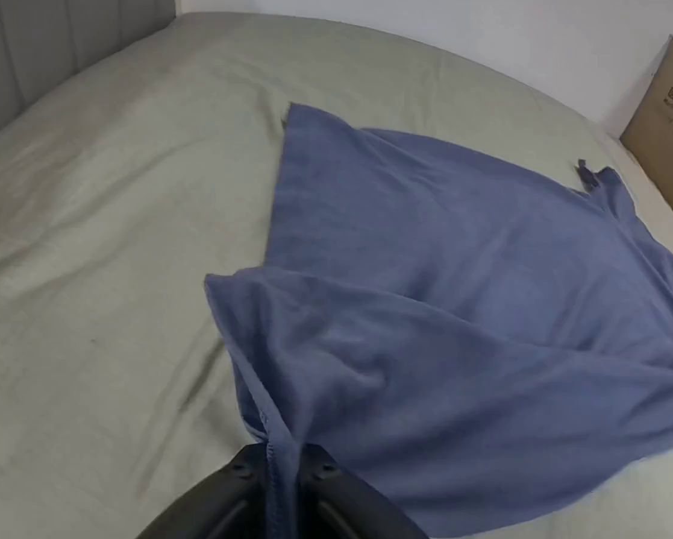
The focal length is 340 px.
**Question:** Let me know the depth of pixel (295, 114).
**Answer:** ~36.2cm

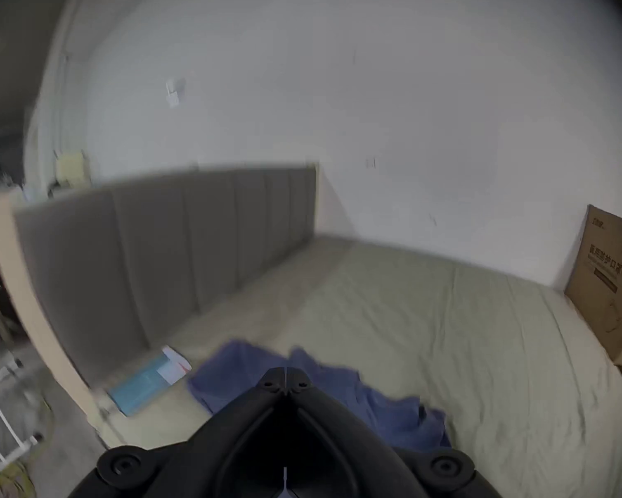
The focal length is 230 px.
**Question:** Let me know the depth of pixel (230, 82).
**Answer:** ~117.6cm

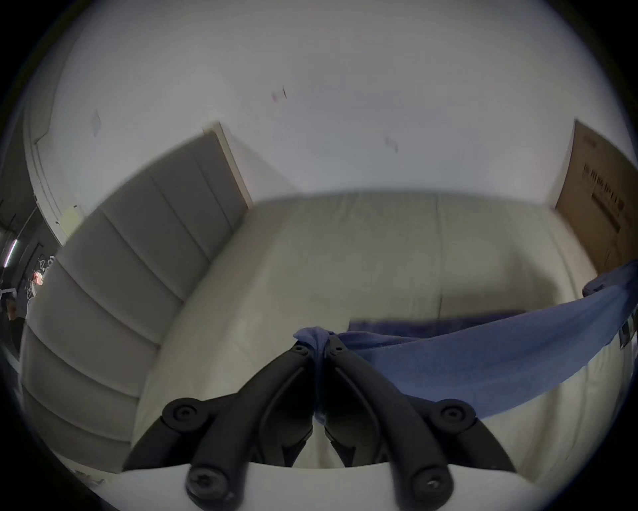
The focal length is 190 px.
**Question:** Let me know the depth of pixel (386, 324).
**Answer:** ~28.6cm

